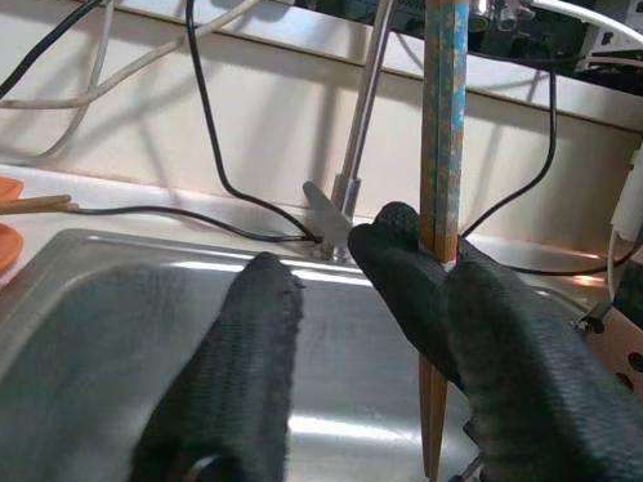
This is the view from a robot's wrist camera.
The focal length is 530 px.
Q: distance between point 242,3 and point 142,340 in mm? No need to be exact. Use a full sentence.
Going straight from point 242,3 to point 142,340 covers 306 millimetres.
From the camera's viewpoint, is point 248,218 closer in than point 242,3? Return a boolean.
False
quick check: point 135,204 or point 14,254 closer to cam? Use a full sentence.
Comparing how far point 135,204 and point 14,254 are from the camera, the nearer is point 14,254.
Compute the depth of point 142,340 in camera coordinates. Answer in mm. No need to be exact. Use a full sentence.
Point 142,340 lies at roughly 425 millimetres from the camera.
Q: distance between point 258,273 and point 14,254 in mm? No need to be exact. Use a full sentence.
From point 258,273 to point 14,254 it is 353 millimetres.
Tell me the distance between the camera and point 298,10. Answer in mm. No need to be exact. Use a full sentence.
Point 298,10 is at a depth of 521 millimetres.
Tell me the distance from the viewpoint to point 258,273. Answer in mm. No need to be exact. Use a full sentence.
In this image, the depth of point 258,273 is roughly 92 millimetres.
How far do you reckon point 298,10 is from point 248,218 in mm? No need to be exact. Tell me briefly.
Straight-line distance, point 298,10 to point 248,218: 222 millimetres.
